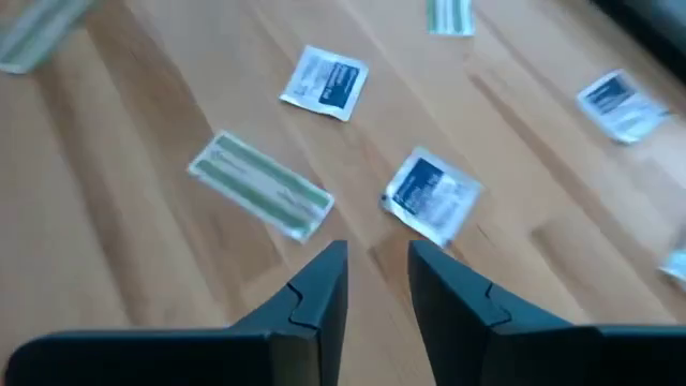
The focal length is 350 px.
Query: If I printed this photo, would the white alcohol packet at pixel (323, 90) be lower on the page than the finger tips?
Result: No.
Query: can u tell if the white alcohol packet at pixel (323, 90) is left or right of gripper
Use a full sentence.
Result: Relative to my fingers, the white alcohol packet at pixel (323, 90) is on my left.
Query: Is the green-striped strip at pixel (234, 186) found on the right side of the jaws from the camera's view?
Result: No.
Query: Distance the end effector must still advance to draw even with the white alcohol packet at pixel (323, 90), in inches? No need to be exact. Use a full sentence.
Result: The white alcohol packet at pixel (323, 90) lies ahead of the gripper tips, along the gripper axis, by 6 in.
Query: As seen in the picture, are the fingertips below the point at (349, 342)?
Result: No.
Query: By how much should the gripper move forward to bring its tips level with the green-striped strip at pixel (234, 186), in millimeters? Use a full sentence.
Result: The forward distance from the fingertips along the gripper's pointing direction to the green-striped strip at pixel (234, 186) is 110 mm.
